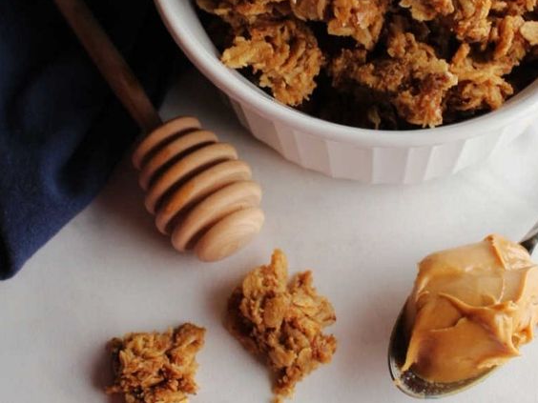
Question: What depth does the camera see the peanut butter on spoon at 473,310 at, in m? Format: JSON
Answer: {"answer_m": 0.477}

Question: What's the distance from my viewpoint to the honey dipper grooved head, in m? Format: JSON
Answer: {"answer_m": 0.499}

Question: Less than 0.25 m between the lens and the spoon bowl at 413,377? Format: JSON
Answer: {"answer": false}

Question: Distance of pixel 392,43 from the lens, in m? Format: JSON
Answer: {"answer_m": 0.467}

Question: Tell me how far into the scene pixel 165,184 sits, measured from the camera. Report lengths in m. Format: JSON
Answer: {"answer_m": 0.500}

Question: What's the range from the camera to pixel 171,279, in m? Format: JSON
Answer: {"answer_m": 0.514}

